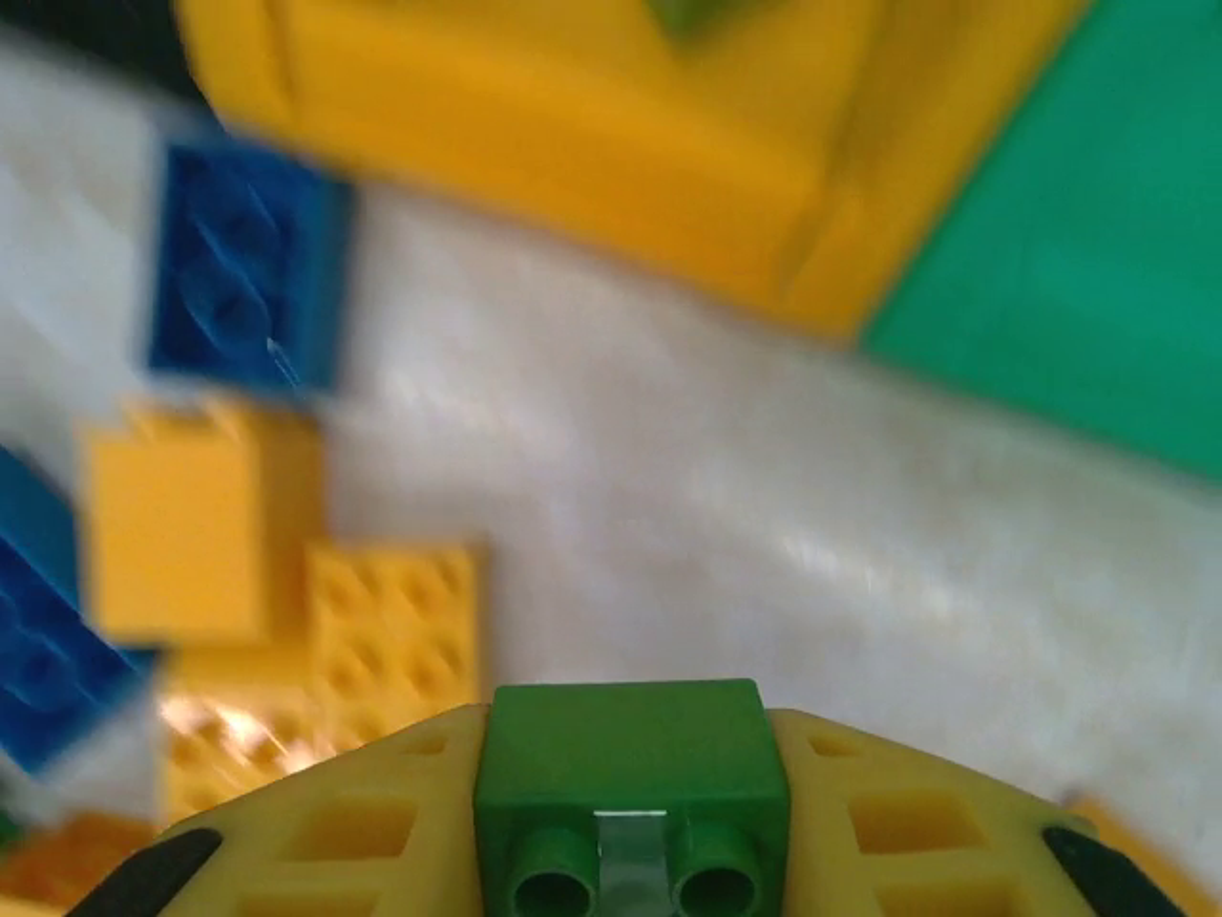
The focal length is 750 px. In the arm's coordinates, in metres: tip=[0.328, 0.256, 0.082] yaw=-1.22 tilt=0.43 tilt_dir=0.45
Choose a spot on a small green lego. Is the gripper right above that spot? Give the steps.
Small green lego: pixel (631, 774)
Spot straight below the gripper: (616, 750)
Gap right in the picture ≈ 0.002 m
Gap up in the picture ≈ 0.006 m (as if seen from straight overhead; perspective puts the point's pixel below the landing spot)
Picture right, in the arm's axes = (cos(yaw), sin(yaw)) = (cos(-1.22), sin(-1.22)) = (0.344, -0.939)
Picture up, in the arm's axes = (-sin(yaw), cos(yaw)) = (0.939, 0.344)
Move = gap right × picture right + gap up × picture up = 0.002 × (0.344, -0.939) + 0.006 × (0.939, 0.344) = (0.006, 0.000) m
New position = tip + move = (0.328, 0.256) + (0.006, 0.000) = (0.334, 0.256) m
Distance to move = √(0.006² + 0.000²) = 0.006 m
Lined up (within 0.02 m)? 0.006 < 0.02, so yes
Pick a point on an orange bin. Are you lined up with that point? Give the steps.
Orange bin: pixel (573, 134)
Spot straight below the gripper: (616, 750)
Gap right in the picture ≈ -0.007 m
Gap up in the picture ≈ 0.088 m
Picture right, in the arm's axes = (cos(yaw), sin(yaw)) = (cos(-1.22), sin(-1.22)) = (0.344, -0.939)
Picture up, in the arm's axes = (-sin(yaw), cos(yaw)) = (0.939, 0.344)
Move = gap right × picture right + gap up × picture up = -0.007 × (0.344, -0.939) + 0.088 × (0.939, 0.344) = (0.080, 0.037) m
New position = tip + move = (0.328, 0.256) + (0.080, 0.037) = (0.408, 0.293) m
Distance to move = √(0.080² + 0.037²) = 0.088 m
Lined up (within 0.02 m)? 0.088 ≥ 0.02, so no
